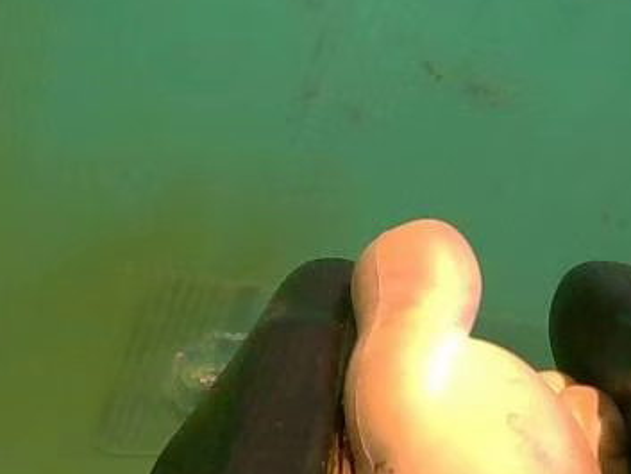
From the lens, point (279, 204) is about 0.182 meters away.
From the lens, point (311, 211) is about 0.186 meters away.
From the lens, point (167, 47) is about 0.154 meters away.
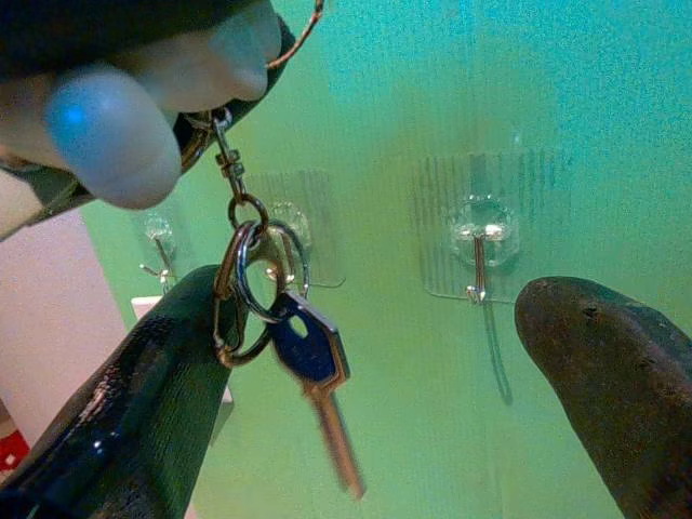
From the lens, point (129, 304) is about 0.304 meters away.
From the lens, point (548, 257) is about 0.144 meters away.
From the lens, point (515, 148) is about 0.137 meters away.
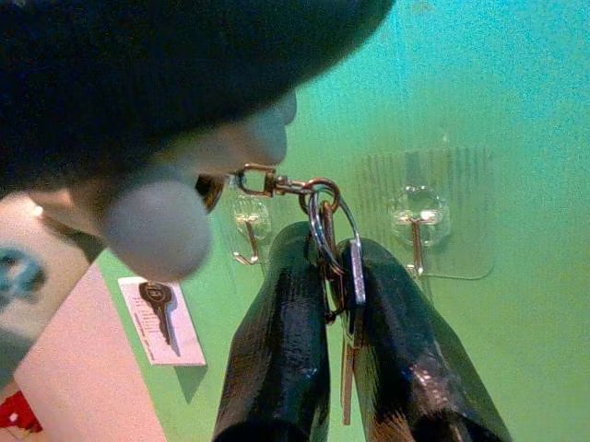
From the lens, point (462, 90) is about 0.129 meters away.
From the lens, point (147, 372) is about 0.332 meters away.
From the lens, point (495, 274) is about 0.145 meters away.
